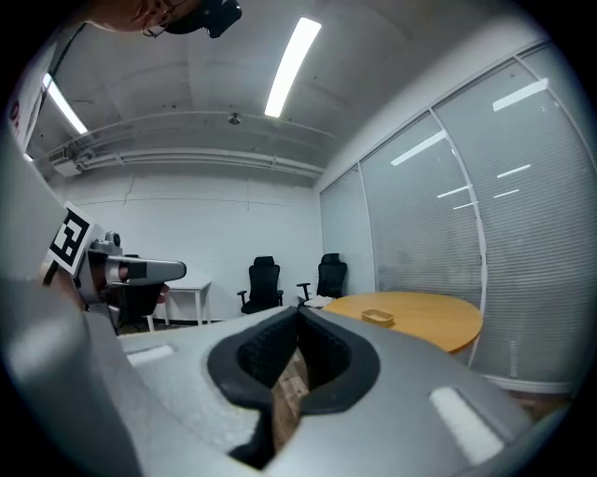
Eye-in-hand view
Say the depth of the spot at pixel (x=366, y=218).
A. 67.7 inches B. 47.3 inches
A
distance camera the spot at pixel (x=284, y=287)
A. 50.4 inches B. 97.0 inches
B
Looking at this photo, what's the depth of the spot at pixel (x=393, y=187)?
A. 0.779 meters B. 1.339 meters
B
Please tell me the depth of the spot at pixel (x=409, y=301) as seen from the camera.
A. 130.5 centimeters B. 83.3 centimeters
B
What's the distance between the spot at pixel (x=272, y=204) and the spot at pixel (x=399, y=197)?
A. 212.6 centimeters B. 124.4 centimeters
A
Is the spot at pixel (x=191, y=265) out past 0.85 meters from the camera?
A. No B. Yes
B
